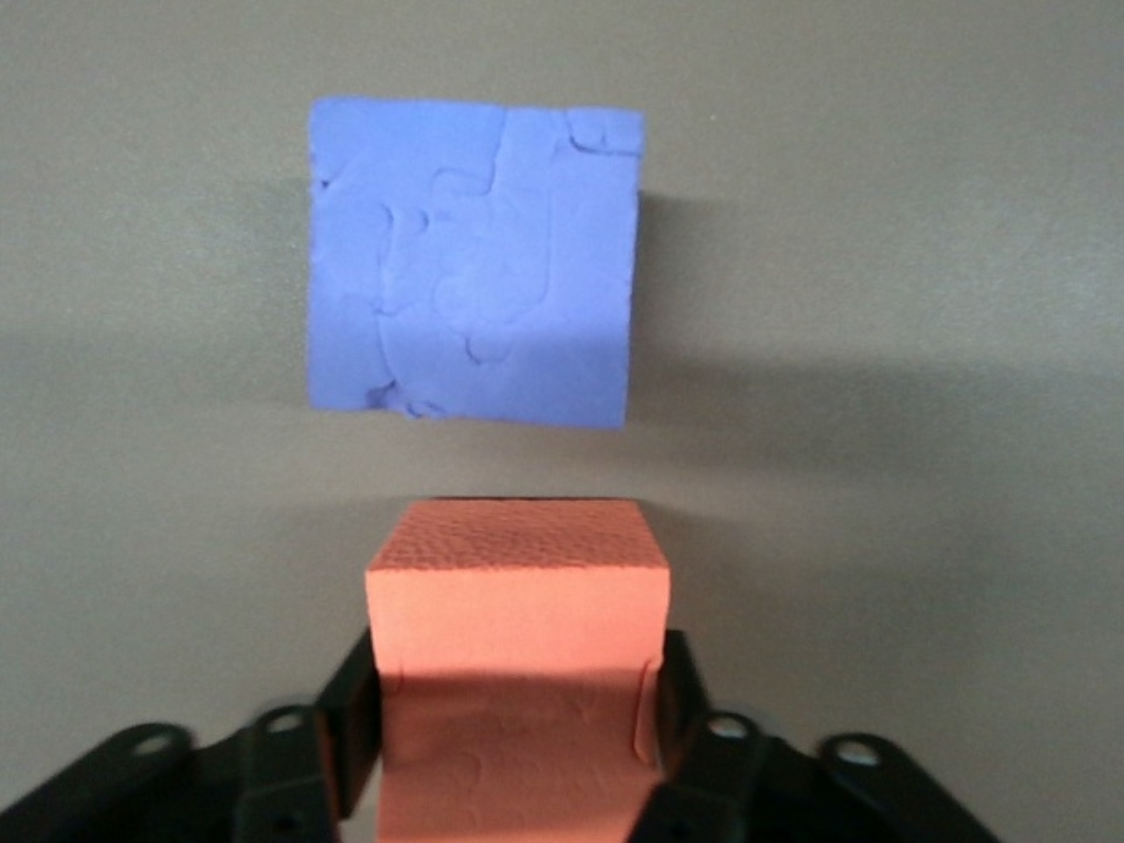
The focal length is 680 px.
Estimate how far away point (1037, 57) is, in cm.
17.5
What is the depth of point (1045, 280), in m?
0.183
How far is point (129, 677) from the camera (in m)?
0.205
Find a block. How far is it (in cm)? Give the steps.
Position in the image: (475, 223)
Edges: (312, 250), (631, 270)
Span in pixels = √((631 − 312)² + (270 − 250)²) = 320 px
Real span ≈ 6.0 cm
Depth = focal length × real span / span in pixels = 680 × 6.0 / 320 = 12.8 cm
